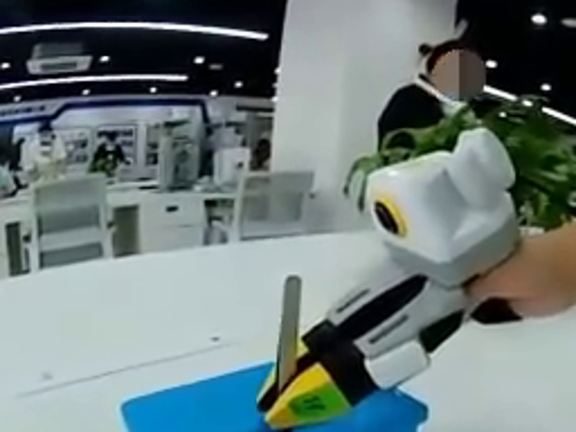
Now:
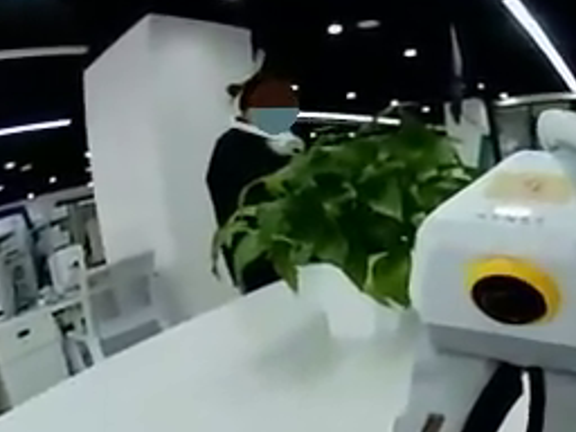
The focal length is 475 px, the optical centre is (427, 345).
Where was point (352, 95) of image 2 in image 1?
[546, 87]
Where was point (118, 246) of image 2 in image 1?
[283, 160]
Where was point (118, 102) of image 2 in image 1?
[315, 32]
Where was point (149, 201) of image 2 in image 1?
[324, 129]
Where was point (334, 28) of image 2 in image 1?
[538, 18]
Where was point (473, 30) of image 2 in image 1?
out of view
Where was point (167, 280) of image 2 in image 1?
[323, 204]
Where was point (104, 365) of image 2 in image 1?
[233, 245]
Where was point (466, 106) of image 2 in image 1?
out of view
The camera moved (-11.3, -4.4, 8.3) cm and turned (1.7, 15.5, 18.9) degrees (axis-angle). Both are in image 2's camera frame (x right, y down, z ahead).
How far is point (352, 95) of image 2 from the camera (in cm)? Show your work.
Same point in image 1: (546, 87)
Lens distortion: too large to triangulate
Estimated depth ≈ 487.2 cm
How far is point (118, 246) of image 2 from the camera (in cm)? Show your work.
Same point in image 1: (283, 160)
Lens distortion: too large to triangulate
Estimated depth ≈ 288.7 cm
